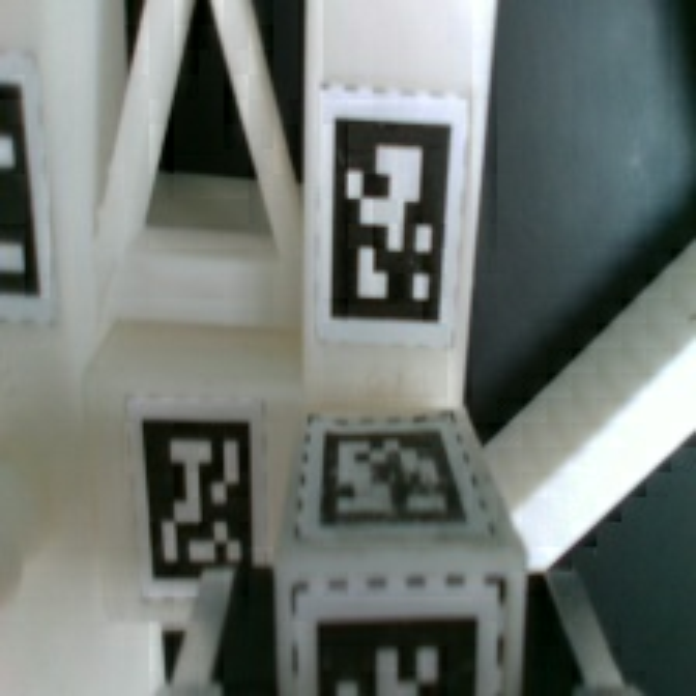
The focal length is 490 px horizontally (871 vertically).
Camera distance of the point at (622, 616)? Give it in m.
0.231

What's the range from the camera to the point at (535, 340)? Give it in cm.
19.9

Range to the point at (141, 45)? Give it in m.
0.088

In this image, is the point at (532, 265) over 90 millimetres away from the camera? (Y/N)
Y.

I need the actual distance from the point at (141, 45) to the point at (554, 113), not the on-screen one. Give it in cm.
14.6

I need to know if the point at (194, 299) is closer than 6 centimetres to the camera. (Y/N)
N.

